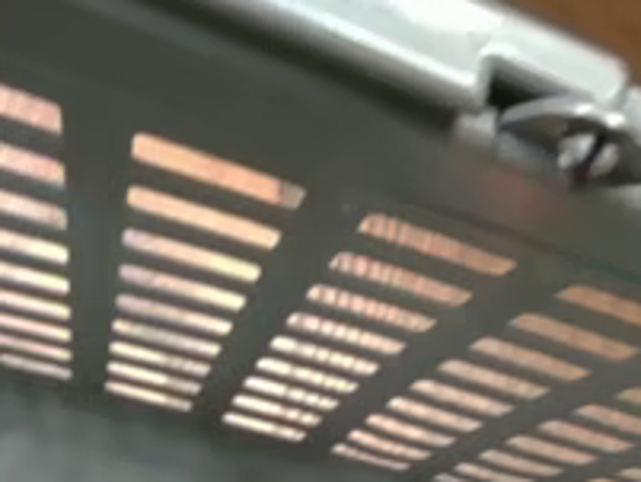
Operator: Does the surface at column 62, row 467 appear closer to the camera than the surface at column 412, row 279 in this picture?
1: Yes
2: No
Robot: 2
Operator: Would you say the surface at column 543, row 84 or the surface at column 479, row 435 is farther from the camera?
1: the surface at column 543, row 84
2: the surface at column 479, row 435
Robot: 2
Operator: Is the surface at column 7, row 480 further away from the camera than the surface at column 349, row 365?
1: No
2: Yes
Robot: 2
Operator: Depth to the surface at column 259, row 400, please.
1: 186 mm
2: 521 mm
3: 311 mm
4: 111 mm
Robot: 3
